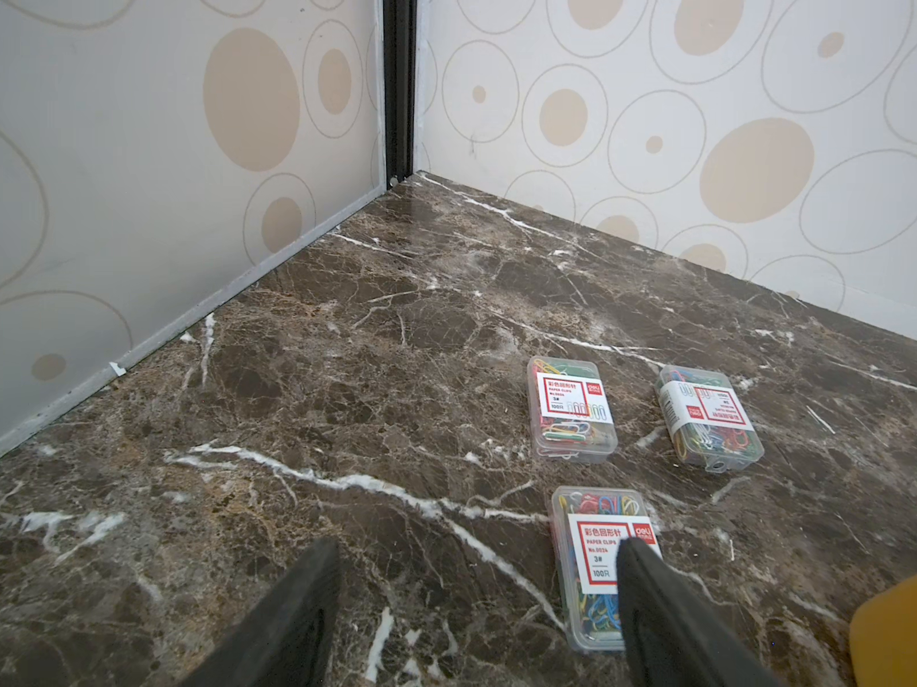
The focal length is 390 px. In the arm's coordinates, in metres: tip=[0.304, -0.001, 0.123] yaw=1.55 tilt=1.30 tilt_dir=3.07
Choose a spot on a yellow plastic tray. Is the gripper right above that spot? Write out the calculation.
Yellow plastic tray: at (905, 640)
Spot straight below the gripper: (431, 664)
Gap right in the picture ≈ 0.204 m
Gap up in the picture ≈ 0.004 m
Picture right, in the arm's axes = (cos(yaw), sin(yaw)) = (cos(1.55), sin(1.55)) = (0.021, 1.000)
Picture up, in the arm's axes = (-sin(yaw), cos(yaw)) = (-1.000, 0.021)
Move = gap right × picture right + gap up × picture up = 0.204 × (0.021, 1.000) + 0.004 × (-1.000, 0.021) = (0.000, 0.204) m
Target = tip + move = (0.304, -0.001) + (0.000, 0.204) = (0.304, 0.203) m
Distance to move = √(0.000² + 0.204²) = 0.204 m
Lined up (within 0.02 m)? 0.204 ≥ 0.02, so no
